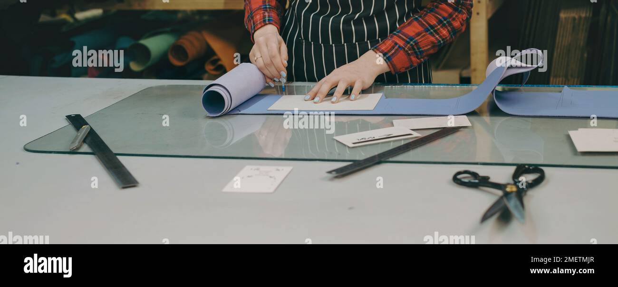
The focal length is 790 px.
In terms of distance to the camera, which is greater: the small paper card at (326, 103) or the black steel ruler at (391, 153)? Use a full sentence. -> Between the small paper card at (326, 103) and the black steel ruler at (391, 153), the one lying at greater depth is the small paper card.
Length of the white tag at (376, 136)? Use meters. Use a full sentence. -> Judging from the image, the white tag at (376, 136) is about 0.14 meters long.
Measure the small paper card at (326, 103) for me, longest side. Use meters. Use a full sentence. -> The length of the small paper card at (326, 103) is about 0.22 meters.
